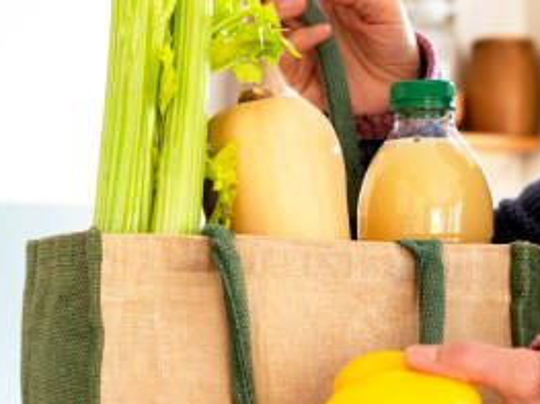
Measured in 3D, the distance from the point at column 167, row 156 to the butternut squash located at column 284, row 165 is 8 cm.
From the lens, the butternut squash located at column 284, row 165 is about 125 cm away.
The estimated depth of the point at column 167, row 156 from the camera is 121 cm.
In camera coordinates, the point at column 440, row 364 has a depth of 114 cm.
